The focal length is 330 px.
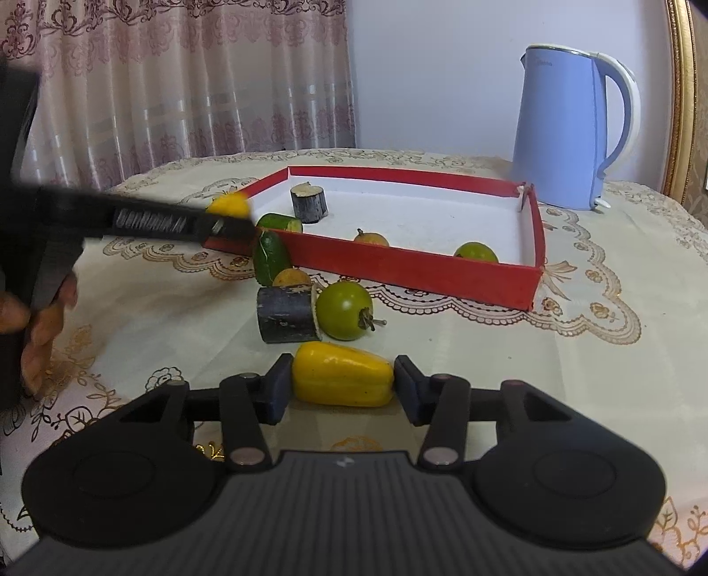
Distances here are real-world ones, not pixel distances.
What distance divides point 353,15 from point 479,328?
1.44 metres

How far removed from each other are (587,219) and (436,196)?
0.21 m

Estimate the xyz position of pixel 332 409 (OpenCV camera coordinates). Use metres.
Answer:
(-0.006, 0.062, 0.152)

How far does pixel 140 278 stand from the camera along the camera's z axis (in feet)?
0.90

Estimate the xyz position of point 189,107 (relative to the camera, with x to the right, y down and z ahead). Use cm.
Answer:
(-51.5, -57.8, 89.7)

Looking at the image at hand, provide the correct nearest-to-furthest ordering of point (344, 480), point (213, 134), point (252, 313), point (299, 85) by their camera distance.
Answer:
point (344, 480) → point (252, 313) → point (213, 134) → point (299, 85)

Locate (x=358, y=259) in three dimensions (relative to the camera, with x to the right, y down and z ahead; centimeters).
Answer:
(1.0, -1.6, 24.1)

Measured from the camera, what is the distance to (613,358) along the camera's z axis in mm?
157

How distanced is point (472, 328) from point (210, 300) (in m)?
0.19

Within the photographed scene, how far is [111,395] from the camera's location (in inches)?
6.12

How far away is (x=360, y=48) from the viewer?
1127mm

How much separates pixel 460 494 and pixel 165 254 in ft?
1.14

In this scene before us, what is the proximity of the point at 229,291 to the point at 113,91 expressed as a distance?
92.9 cm

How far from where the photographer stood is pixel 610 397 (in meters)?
0.14

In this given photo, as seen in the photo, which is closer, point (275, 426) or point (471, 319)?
point (275, 426)

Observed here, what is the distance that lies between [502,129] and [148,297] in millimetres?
1116

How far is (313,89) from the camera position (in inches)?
46.82

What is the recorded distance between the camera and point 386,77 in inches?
44.63

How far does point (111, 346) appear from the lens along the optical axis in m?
0.19

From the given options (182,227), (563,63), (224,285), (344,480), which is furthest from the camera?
(563,63)

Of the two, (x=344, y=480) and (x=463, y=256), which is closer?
(x=344, y=480)

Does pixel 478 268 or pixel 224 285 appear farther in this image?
pixel 224 285

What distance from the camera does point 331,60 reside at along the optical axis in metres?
1.18
